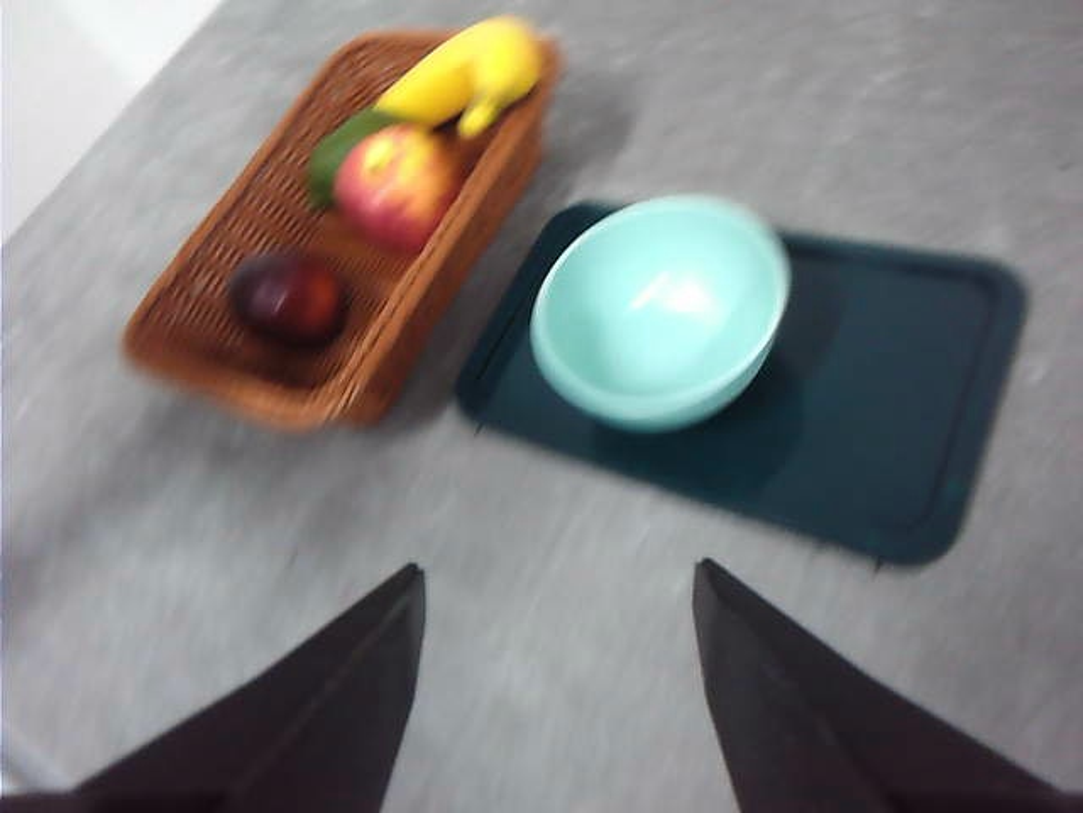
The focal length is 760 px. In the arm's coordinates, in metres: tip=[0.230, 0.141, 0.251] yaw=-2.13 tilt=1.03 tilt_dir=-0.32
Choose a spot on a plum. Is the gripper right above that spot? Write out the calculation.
Plum: pixel (288, 297)
Spot straight below the gripper: (766, 802)
Error right in the image ≈ -0.230 m
Error up in the image ≈ 0.267 m
Image right, in the arm's axes = (cos(yaw), sin(yaw)) = (cos(-2.13), sin(-2.13)) = (-0.531, -0.848)
Image up, in the arm's axes = (-sin(yaw), cos(yaw)) = (0.848, -0.531)
Move = error right * image right + error up * image up = -0.230 * (-0.531, -0.848) + 0.267 * (0.848, -0.531) = (0.349, 0.053) m
Target = tip + move = (0.230, 0.141) + (0.349, 0.053) = (0.579, 0.194) m
Distance to move = sqrt(0.349^2 + 0.053^2) = 0.353 m
Lined up (within 0.02 m)? 0.353 >= 0.02, so no
